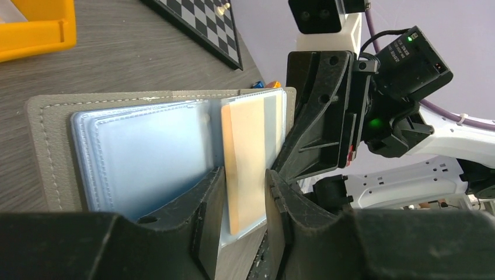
Operator: If a sideways scanning beam hits the pale blue credit card @ (146, 157) after the tan credit card @ (248, 152), is it travelling toward the left or right?
Robot: Left.
Operator: In a horizontally flipped copy of this photo, is the pale blue credit card @ (146, 157) to the right or left of the tan credit card @ (248, 152)?
Robot: Right.
Operator: If the wrist turned the camera toward the card holder @ (47, 152), would it be turning right or left?
Robot: Left.
